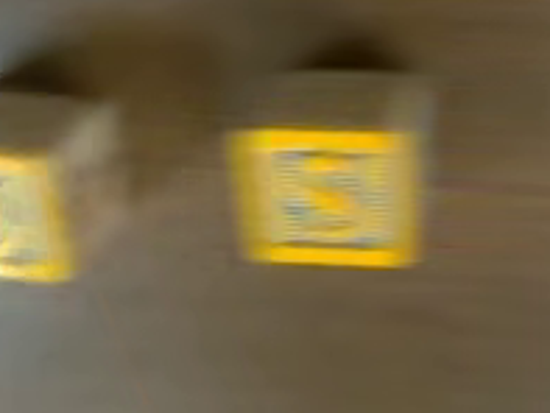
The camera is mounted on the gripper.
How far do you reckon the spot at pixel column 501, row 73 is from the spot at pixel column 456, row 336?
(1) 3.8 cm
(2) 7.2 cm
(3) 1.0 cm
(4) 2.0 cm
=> 2
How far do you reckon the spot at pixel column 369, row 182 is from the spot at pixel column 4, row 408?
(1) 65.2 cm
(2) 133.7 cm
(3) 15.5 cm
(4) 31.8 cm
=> 3
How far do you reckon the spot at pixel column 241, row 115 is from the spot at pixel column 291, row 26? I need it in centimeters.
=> 2.5 cm
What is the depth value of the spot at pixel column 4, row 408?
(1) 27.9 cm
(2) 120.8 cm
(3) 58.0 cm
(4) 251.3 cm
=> 1
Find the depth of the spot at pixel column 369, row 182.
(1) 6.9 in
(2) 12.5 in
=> 1
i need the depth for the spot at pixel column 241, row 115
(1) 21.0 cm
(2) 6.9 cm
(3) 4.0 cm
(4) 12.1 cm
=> 1
